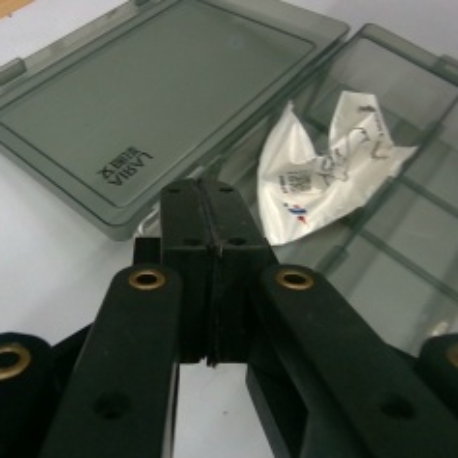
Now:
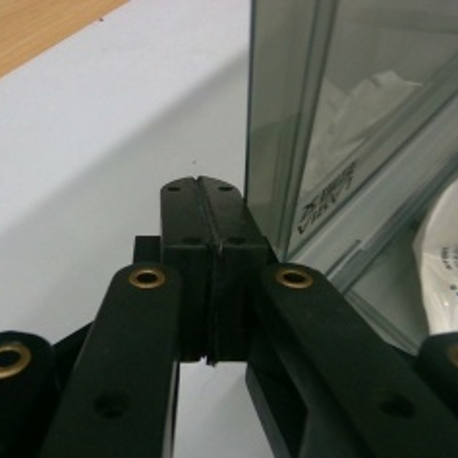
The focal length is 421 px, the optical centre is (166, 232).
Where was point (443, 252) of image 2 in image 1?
[281, 180]
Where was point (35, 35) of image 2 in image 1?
out of view
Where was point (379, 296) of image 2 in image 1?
hidden
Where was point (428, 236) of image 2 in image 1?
[264, 166]
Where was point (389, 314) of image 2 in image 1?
hidden
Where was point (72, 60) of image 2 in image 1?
out of view
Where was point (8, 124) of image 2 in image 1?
out of view
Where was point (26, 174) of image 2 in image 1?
out of view
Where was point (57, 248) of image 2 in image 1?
out of view
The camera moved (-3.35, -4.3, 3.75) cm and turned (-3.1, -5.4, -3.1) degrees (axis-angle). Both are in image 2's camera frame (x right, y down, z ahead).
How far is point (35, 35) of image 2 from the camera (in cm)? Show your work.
Match in image 1: out of view, so can't triangulate
Depth by eye ≈ 26.9 cm
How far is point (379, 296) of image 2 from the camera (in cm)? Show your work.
Match in image 1: hidden, so can't triangulate
Depth by eye ≈ 17.3 cm
